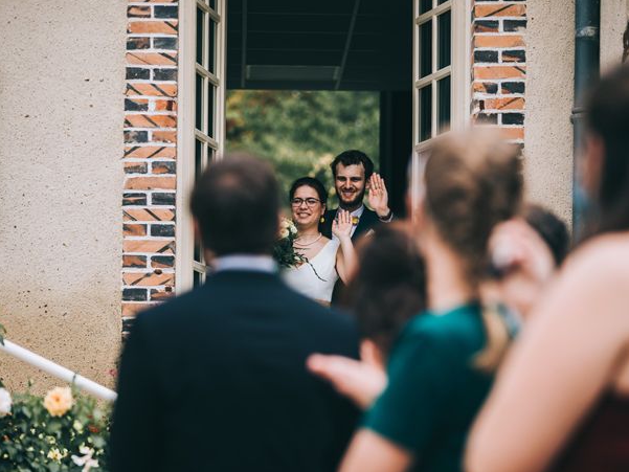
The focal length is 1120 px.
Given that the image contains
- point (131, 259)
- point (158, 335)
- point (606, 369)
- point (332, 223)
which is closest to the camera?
point (606, 369)

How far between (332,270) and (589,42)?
1.88m

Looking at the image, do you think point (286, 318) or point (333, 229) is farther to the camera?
point (333, 229)

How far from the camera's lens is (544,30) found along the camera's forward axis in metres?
5.64

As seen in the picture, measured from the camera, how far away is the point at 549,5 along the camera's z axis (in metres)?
5.65

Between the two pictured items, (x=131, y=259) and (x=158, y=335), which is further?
(x=131, y=259)

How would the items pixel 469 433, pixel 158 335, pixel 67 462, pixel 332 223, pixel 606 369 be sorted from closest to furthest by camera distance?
pixel 606 369, pixel 469 433, pixel 158 335, pixel 67 462, pixel 332 223

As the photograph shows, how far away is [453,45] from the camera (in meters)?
5.78

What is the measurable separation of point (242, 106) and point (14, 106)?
22.2 meters

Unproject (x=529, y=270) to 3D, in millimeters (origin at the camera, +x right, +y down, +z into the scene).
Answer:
(406, 65, 2119)

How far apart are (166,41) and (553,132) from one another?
6.58 feet

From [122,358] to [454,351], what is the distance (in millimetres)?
804

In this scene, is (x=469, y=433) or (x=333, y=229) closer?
(x=469, y=433)

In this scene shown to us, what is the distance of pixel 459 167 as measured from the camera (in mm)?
2093

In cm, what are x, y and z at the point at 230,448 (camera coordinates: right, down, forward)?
(-18, 45, 236)

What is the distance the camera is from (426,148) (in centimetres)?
597

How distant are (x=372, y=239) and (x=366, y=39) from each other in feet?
22.9

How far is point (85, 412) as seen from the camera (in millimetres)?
4390

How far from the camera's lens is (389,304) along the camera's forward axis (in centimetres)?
261

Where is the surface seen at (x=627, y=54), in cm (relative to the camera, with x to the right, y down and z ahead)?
(140, -81, 500)

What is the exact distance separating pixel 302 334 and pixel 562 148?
3.51 meters

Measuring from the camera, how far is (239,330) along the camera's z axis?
2.39m

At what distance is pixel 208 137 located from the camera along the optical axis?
5.99 m
